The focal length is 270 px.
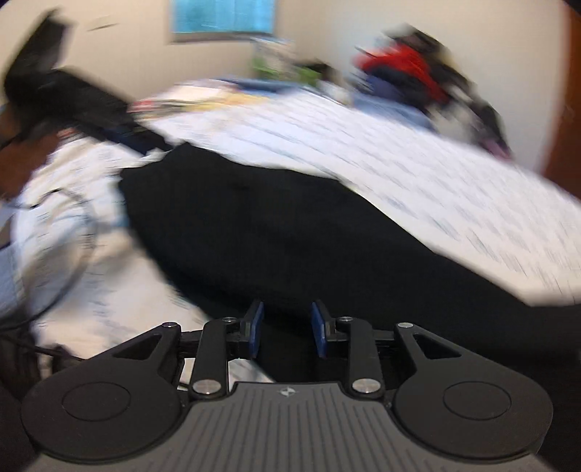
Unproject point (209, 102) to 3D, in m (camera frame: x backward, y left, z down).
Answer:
(-0.934, 0.312, -0.561)

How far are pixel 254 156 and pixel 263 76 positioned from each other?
2207 mm

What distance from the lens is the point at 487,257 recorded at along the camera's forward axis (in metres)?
0.219

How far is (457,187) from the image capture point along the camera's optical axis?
34.4 cm

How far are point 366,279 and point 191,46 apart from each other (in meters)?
2.443

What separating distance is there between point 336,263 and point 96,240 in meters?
0.226

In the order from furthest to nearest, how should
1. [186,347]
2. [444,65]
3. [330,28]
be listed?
[330,28] > [444,65] > [186,347]

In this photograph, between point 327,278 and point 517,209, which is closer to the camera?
point 327,278

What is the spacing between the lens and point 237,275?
0.168 meters

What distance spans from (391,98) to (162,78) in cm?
173.9

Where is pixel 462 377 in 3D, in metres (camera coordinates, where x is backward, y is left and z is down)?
(-0.051, -0.044, 0.034)

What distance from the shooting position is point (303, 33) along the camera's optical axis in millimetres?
2313

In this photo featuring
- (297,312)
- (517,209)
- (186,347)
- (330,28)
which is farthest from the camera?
(330,28)

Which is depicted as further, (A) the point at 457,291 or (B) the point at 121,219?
(B) the point at 121,219

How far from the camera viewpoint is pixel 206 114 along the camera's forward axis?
0.583 meters

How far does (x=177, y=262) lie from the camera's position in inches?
7.12

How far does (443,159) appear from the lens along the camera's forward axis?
1.455 ft

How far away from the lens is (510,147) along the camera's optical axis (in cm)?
161.1

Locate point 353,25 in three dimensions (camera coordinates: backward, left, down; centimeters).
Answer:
(-200.9, -65.5, -219.6)

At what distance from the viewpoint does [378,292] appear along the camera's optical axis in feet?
0.535

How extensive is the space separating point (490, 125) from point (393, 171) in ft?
6.441

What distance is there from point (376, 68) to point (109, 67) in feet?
6.502

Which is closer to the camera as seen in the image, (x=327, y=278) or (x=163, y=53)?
(x=327, y=278)
